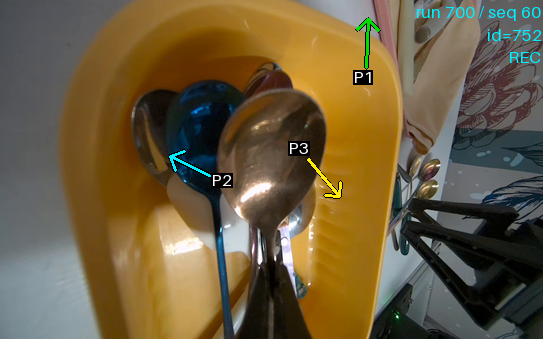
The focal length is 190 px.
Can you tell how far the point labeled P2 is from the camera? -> 8.0 cm
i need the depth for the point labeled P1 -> 18.9 cm
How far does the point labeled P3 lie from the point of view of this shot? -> 17.1 cm
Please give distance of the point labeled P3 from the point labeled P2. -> 14.1 cm
